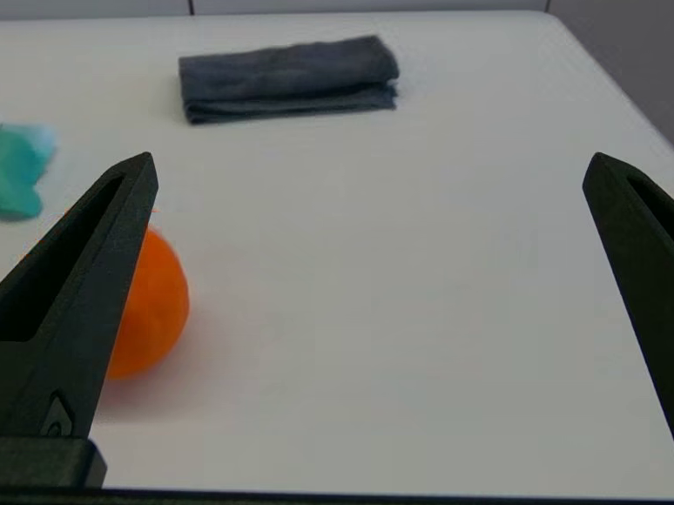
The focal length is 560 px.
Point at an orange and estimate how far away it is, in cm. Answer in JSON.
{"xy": [154, 314], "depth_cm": 23.8}
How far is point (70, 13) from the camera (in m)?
0.610
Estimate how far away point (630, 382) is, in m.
0.263
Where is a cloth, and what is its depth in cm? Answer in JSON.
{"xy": [333, 77], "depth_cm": 45.9}
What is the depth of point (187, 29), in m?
0.593
